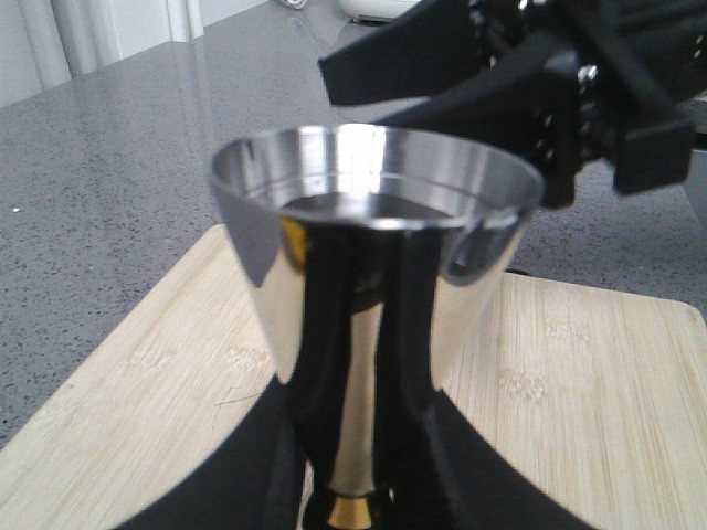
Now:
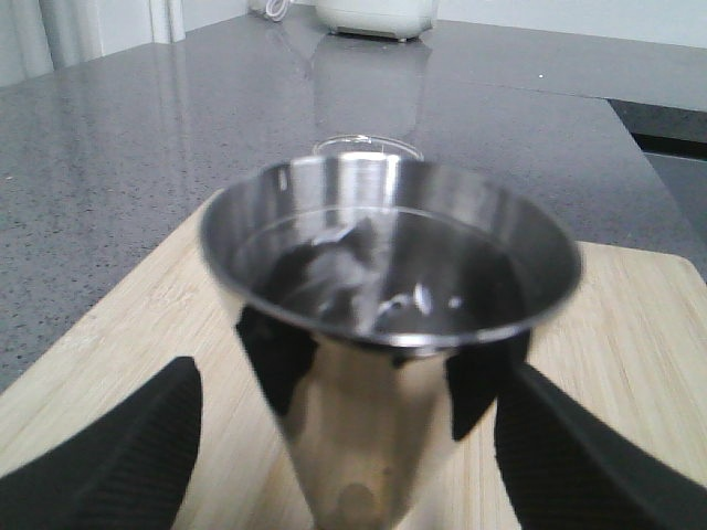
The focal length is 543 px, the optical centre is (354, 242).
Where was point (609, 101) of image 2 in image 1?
hidden
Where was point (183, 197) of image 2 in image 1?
[182, 228]
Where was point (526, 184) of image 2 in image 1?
hidden
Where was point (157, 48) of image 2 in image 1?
[175, 47]
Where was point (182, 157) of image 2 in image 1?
[186, 180]
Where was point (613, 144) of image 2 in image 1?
hidden
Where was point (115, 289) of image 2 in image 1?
[96, 352]
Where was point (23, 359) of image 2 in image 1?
[7, 425]
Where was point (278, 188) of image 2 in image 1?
moved
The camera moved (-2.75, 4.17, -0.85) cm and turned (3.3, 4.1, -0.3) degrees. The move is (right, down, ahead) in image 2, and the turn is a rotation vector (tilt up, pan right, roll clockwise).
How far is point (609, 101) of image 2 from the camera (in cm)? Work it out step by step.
Same point in image 1: hidden, so can't triangulate
Depth by eye ≈ 69.7 cm
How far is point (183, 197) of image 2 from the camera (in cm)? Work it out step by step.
Same point in image 1: (182, 228)
Lens distortion: small
With the camera's turn undone = (182, 228) rotated by (-3.3, -4.1, 0.3) degrees = (138, 258)
Disparity in y = 258 − 197 = 61 px
Pixels from centre = 258 − 242 = 16 px
Depth = (focal length × move down − pixels from centre × move ahead) ÷ disparity = (543 × 4.17 − 16 × (-0.85)) ÷ 61 = (2264.31 − (-13.6)) ÷ 61 = 2277.91 ÷ 61 = 37.3 cm
